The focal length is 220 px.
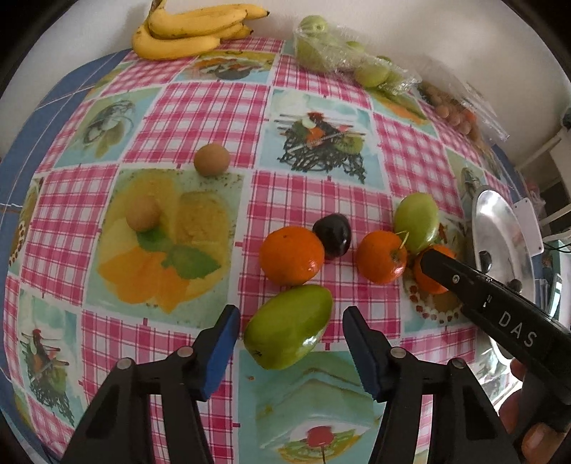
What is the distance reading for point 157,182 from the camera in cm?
14.4

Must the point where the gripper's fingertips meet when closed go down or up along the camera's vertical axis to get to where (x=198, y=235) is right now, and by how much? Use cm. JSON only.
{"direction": "up", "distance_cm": 4.6}

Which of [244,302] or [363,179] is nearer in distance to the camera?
[244,302]

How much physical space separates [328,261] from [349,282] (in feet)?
0.071

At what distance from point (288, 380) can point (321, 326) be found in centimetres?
5.0

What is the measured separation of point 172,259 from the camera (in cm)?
13.2

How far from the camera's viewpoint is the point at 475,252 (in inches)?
5.89

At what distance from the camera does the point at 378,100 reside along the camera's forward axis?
0.745 ft

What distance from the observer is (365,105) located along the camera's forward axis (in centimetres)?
21.6

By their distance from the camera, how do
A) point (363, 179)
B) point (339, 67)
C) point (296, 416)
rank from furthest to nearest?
1. point (339, 67)
2. point (363, 179)
3. point (296, 416)

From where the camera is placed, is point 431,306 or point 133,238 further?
point 431,306

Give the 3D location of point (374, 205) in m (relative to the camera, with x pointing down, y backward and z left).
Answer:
(-0.039, -0.175, -0.073)

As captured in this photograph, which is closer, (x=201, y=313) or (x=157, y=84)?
(x=201, y=313)

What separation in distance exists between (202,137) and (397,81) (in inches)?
10.39

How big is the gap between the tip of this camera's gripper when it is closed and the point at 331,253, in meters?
0.044

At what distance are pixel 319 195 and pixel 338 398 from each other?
152 mm

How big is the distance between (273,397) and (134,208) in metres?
0.153

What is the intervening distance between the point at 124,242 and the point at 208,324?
0.087 m

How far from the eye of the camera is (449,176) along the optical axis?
0.217m

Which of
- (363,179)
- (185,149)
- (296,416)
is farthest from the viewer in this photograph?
(363,179)

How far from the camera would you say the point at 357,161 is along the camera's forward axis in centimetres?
18.6

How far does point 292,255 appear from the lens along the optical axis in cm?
11.8

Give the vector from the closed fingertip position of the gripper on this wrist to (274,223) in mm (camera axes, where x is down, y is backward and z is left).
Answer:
(-54, -23, 10)

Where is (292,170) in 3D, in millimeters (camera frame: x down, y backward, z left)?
(-65, -168, -3)

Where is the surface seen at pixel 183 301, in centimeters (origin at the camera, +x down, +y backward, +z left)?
(3.2, -12.7, 6.8)

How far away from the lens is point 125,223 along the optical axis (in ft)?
0.429

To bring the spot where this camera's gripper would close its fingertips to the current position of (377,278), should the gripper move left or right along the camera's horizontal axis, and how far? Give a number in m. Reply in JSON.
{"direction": "right", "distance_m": 0.059}
